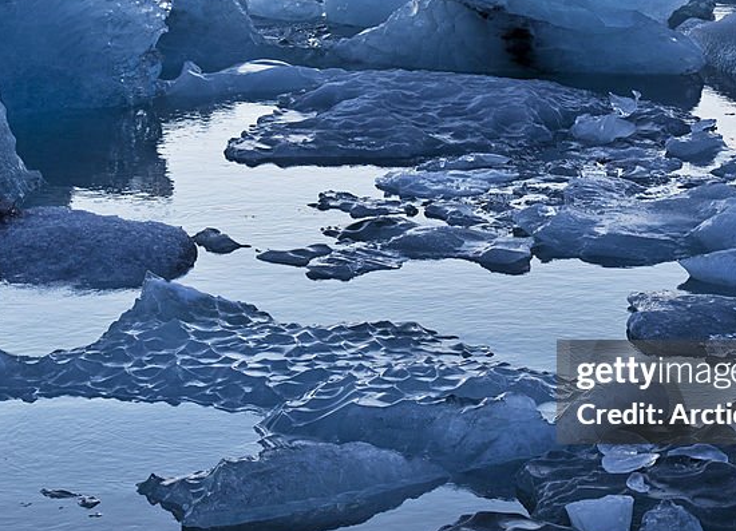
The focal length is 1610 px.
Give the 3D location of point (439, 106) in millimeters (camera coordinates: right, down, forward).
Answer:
(206, -458, 4619)

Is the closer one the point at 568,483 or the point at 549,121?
the point at 568,483

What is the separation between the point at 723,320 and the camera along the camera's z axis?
2.94 meters

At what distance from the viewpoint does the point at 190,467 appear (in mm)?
2381

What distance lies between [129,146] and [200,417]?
1.97 meters

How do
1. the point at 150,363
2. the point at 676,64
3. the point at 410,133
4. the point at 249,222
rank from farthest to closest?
the point at 676,64, the point at 410,133, the point at 249,222, the point at 150,363

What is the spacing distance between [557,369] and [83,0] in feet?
8.78

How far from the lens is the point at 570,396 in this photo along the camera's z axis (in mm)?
2609

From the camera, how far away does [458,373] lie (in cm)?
266

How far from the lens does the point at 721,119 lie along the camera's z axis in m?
4.60

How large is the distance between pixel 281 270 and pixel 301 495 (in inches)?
41.1

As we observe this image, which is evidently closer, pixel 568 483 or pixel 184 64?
pixel 568 483

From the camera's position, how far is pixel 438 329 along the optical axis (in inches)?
115

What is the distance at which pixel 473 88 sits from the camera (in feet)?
15.6

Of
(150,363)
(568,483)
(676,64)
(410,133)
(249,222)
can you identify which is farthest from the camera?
(676,64)

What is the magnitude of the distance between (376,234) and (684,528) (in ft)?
4.84

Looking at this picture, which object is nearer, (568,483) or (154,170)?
(568,483)

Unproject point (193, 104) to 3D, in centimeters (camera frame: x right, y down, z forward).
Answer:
(-53, -49, 492)

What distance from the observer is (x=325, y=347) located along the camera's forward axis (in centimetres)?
282

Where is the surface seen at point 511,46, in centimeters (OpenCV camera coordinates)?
(47, -71, 519)

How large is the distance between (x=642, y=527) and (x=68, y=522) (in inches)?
30.6

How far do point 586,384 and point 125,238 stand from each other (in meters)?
1.13

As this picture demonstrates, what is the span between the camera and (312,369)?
2.72 metres
